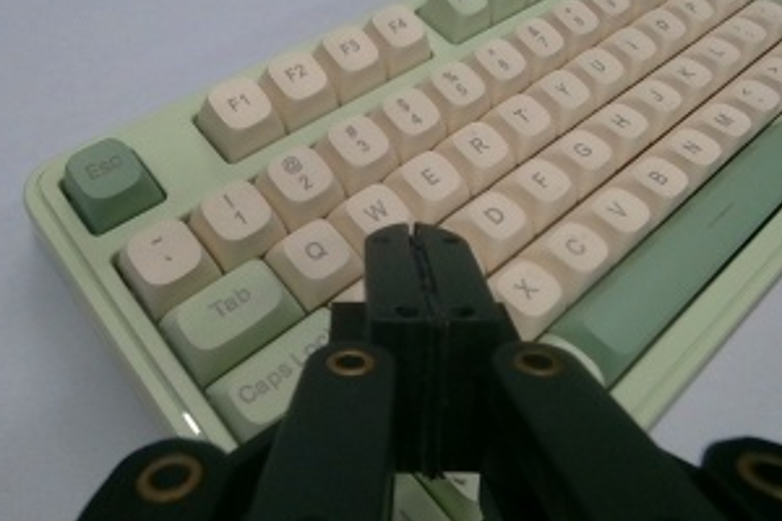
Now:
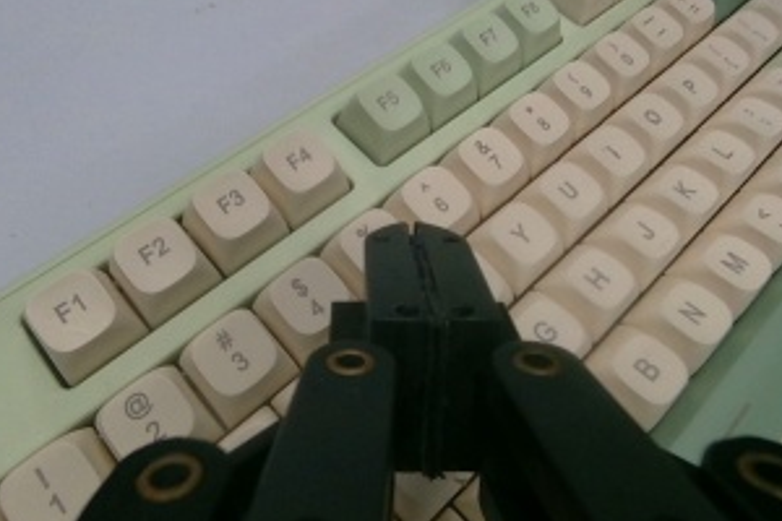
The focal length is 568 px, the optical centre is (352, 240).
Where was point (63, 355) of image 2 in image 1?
[236, 131]
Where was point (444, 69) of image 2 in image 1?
out of view
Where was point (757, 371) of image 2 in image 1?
[740, 185]
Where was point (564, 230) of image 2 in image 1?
[595, 92]
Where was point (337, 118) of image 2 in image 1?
[421, 10]
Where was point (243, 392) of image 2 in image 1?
[366, 165]
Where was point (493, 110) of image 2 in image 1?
[539, 14]
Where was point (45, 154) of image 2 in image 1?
[169, 45]
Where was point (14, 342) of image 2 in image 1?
[189, 133]
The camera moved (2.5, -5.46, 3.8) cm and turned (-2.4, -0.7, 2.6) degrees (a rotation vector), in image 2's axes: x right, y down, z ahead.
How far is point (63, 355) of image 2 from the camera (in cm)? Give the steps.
In image 1: (236, 131)
Lens distortion: small
Corrected for the turn = (236, 131) rotated by (2.4, 0.7, -2.6) degrees = (237, 112)
Disparity in y = 112 - 355 = -243 px
Pixels from centre = 112 - 240 = -128 px
Depth = (focal length * move down - pixels from centre * move ahead) / disparity = (568 * (-5.46) - (-128) * 3.8) / (-243) = (-3101.28 - (-486.4)) / (-243) = -2614.88 / (-243) = 10.8 cm
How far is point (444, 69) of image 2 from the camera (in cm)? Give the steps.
In image 1: out of view, so can't triangulate
Depth ≈ 14.8 cm
